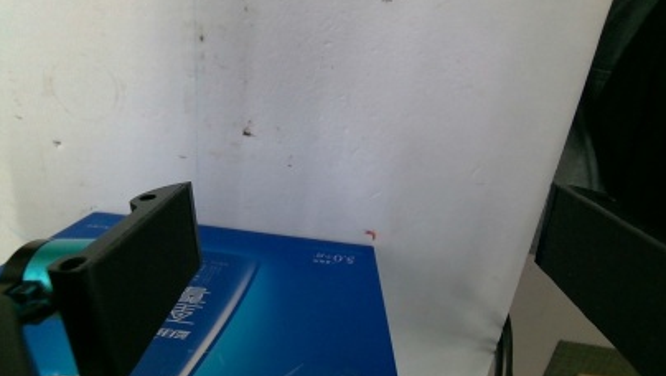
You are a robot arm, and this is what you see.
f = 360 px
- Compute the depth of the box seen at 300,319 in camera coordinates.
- About 215 mm.
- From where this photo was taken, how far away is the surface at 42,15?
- Roughly 258 mm.
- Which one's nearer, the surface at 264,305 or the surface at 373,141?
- Looks like the surface at 264,305.
